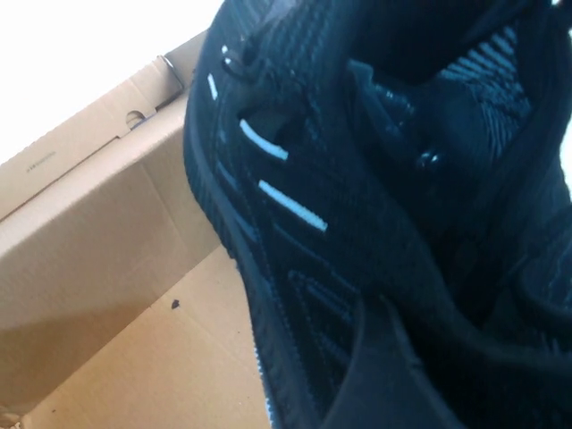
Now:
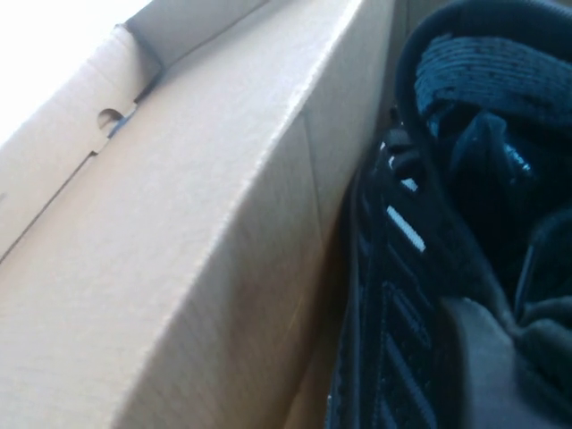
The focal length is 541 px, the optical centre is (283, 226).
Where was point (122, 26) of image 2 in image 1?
[161, 57]
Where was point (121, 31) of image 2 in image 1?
[158, 60]
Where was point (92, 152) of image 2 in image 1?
[117, 136]
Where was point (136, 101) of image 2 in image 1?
[156, 108]
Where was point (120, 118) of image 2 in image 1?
[142, 117]
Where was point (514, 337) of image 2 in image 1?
on the gripper
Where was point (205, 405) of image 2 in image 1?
[50, 284]
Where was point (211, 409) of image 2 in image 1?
[55, 288]
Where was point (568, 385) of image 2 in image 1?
on the gripper
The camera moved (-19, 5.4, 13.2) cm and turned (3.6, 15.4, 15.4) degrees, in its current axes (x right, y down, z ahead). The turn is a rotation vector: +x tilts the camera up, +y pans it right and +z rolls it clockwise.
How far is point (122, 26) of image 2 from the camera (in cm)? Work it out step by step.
In image 1: (161, 57)
Lens distortion: small
With the camera's turn undone = (161, 57) rotated by (-3.6, -15.4, -15.4) degrees = (-43, 139)
Shift in x = -43 − 122 = -165 px
Pixels from centre = -43 − 283 = -326 px
Depth = (focal length × move right − pixels from centre × move ahead) / shift = (541 × (-19) − (-326) × 13.2) / (-165) = (-10279 − (-4303.2)) / (-165) = -5975.8 / (-165) = 36.2 cm
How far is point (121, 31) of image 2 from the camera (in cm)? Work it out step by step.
In image 1: (158, 60)
Lens distortion: small
With the camera's turn undone = (158, 60) rotated by (-3.6, -15.4, -15.4) degrees = (-46, 143)
Shift in x = -46 − 121 = -167 px
Pixels from centre = -46 − 283 = -329 px
Depth = (focal length × move right − pixels from centre × move ahead) / shift = (541 × (-19) − (-329) × 13.2) / (-167) = (-10279 − (-4342.8)) / (-167) = -5936.2 / (-167) = 35.5 cm
